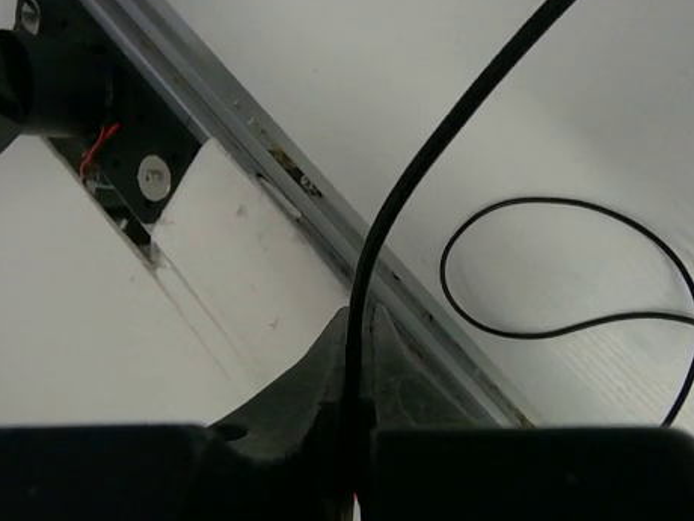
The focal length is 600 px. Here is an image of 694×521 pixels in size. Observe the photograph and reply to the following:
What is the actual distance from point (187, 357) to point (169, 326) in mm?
25

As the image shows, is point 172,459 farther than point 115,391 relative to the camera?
No

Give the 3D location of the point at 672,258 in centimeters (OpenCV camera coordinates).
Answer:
(13.4, -0.1, 23.7)

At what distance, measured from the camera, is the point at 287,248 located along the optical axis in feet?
1.136

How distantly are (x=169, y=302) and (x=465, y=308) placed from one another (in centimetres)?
21.7

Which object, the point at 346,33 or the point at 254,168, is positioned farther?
the point at 254,168

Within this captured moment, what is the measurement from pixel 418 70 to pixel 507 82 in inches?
1.82

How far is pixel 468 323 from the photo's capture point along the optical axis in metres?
0.293

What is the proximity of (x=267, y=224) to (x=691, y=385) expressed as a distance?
0.232 m

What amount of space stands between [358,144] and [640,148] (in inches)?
5.44

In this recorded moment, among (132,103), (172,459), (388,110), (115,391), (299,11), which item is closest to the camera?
(172,459)

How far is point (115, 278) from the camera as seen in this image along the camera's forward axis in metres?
0.445

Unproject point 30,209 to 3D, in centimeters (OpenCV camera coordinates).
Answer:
(-25.3, -4.1, 49.0)

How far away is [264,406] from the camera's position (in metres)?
0.085

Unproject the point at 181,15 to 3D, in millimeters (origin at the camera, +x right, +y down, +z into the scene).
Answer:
(-102, -151, 369)

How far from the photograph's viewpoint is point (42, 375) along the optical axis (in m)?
0.514

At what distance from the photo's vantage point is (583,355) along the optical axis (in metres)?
0.264

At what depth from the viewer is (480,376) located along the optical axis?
293 millimetres

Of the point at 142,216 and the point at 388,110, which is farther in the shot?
the point at 142,216

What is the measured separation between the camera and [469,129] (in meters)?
0.278

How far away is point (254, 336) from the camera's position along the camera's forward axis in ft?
1.215

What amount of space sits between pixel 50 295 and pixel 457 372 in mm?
353

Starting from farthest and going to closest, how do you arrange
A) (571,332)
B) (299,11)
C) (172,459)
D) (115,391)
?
(115,391) > (299,11) > (571,332) > (172,459)
